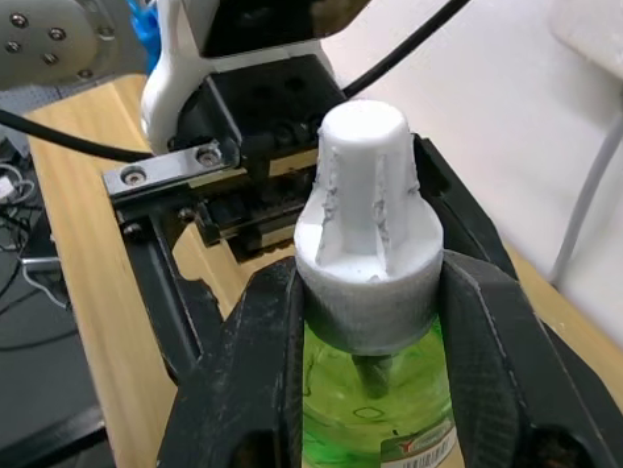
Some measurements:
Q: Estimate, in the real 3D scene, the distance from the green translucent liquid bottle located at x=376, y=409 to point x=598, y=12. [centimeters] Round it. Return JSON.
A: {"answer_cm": 21}
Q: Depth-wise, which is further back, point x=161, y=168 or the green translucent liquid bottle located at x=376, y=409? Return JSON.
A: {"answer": "point x=161, y=168"}
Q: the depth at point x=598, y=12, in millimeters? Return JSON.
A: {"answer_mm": 220}
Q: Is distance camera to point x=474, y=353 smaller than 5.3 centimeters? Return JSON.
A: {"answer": false}
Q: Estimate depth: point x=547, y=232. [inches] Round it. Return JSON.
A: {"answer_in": 14}
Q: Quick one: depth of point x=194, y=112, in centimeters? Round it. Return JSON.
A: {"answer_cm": 15}
